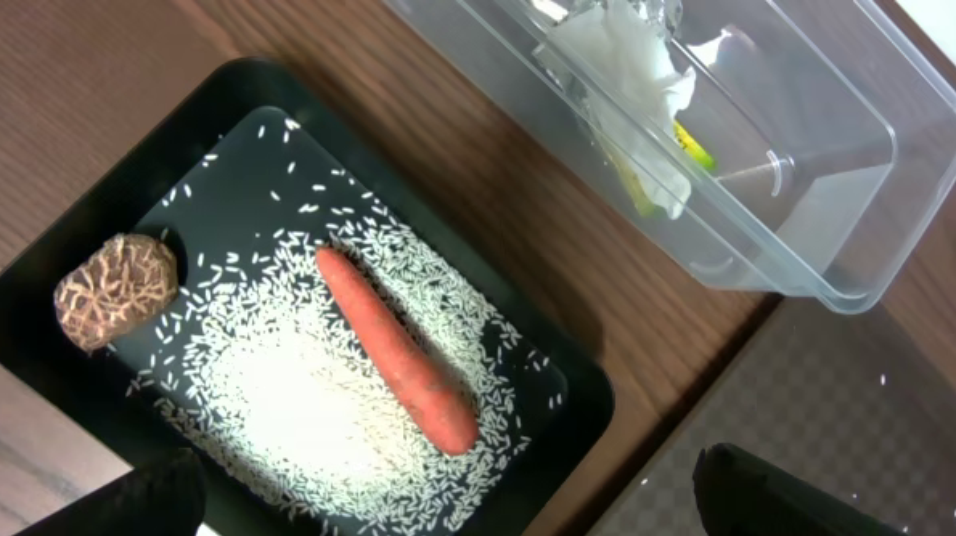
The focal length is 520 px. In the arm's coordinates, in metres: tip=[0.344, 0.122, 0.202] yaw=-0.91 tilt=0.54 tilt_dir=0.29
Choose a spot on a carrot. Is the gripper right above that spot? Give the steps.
Carrot: at (424, 390)
Going straight down, the gripper lands at: (373, 365)
Error right in the image ≈ 0.026 m
Error up in the image ≈ -0.012 m
Image right, in the arm's axes = (cos(yaw), sin(yaw)) = (cos(-0.91), sin(-0.91)) = (0.614, -0.790)
Image up, in the arm's axes = (-sin(yaw), cos(yaw)) = (0.790, 0.614)
Move = error right × image right + error up × image up = 0.026 × (0.614, -0.790) + (-0.012) × (0.790, 0.614) = (0.006, -0.028) m
Goal = tip + move = (0.344, 0.122) + (0.006, -0.028) = (0.350, 0.094) m
Length of the move = √(0.006² + (-0.028)²) = 0.029 m
Lined up (within 0.02 m)? 0.029 ≥ 0.02, so no
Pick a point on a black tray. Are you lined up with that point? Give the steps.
Black tray: at (79, 379)
Going straight down, the gripper lands at: (373, 365)
Error right in the image ≈ -0.150 m
Error up in the image ≈ -0.007 m
Image right, in the arm's axes = (cos(yaw), sin(yaw)) = (cos(-0.91), sin(-0.91)) = (0.614, -0.790)
Image up, in the arm's axes = (-sin(yaw), cos(yaw)) = (0.790, 0.614)
Move = error right × image right + error up × image up = -0.150 × (0.614, -0.790) + (-0.007) × (0.790, 0.614) = (-0.098, 0.114) m
Goal = tip + move = (0.344, 0.122) + (-0.098, 0.114) = (0.246, 0.236) m
Length of the move = √((-0.098)² + 0.114²) = 0.150 m
Lined up (within 0.02 m)? 0.150 ≥ 0.02, so no
